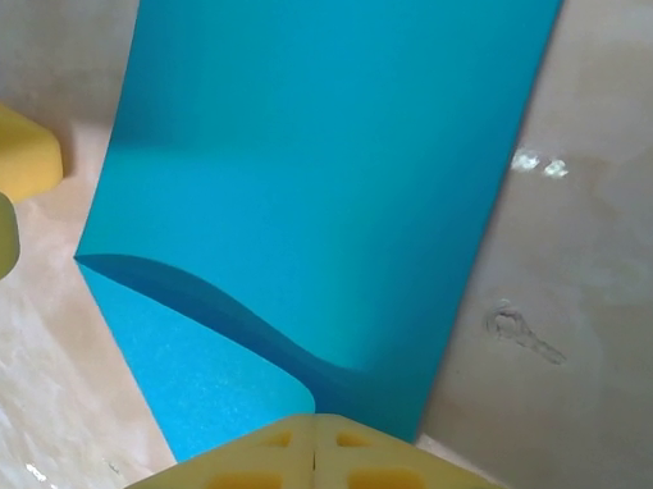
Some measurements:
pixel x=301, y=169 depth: 10 cm.
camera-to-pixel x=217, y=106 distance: 11 cm.
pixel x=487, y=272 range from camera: 9 cm.
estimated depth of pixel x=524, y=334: 9 cm.
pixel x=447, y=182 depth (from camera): 9 cm.
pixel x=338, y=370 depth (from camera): 11 cm.
